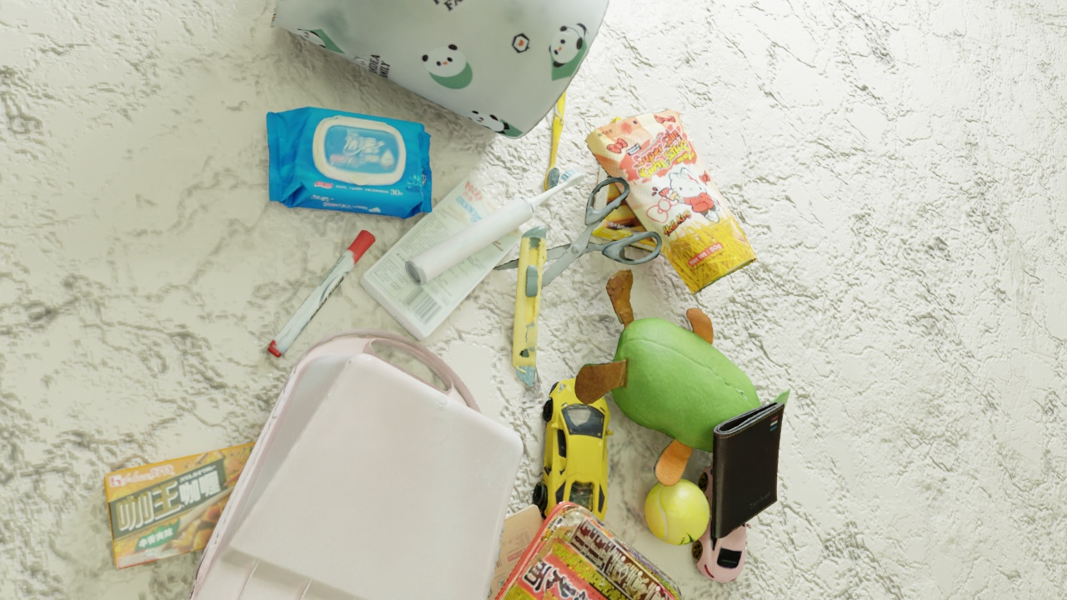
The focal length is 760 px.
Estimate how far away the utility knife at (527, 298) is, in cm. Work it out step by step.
Opposite edges: (537, 226), (525, 385)
Real size across the line of sight ≈ 16.2 cm
Apparent size = √((537 − 525)² + (385 − 226)²) = 159 px
Depth = focal length × real size / apparent size = 760 × 16.2 / 159 = 77.4 cm
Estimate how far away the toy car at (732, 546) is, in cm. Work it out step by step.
Opposite edges: (711, 467), (700, 573)
Real size across the line of sight ≈ 11.3 cm
Apparent size = √((711 − 700)² + (573 − 467)²) = 107 px
Depth = focal length × real size / apparent size = 760 × 11.3 / 107 = 80.3 cm
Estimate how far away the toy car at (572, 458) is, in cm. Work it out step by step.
Opposite edges: (556, 382), (546, 515)
Real size across the line of sight ≈ 13.2 cm
Apparent size = √((556 − 546)² + (515 − 382)²) = 133 px
Depth = focal length × real size / apparent size = 760 × 13.2 / 133 = 75.4 cm
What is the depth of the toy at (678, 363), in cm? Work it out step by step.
Opposite edges: (610, 277), (741, 414)
Real size across the line of sight ≈ 19.7 cm
Apparent size = √((741 − 610)² + (414 − 277)²) = 190 px
Depth = focal length × real size / apparent size = 760 × 19.7 / 190 = 78.8 cm
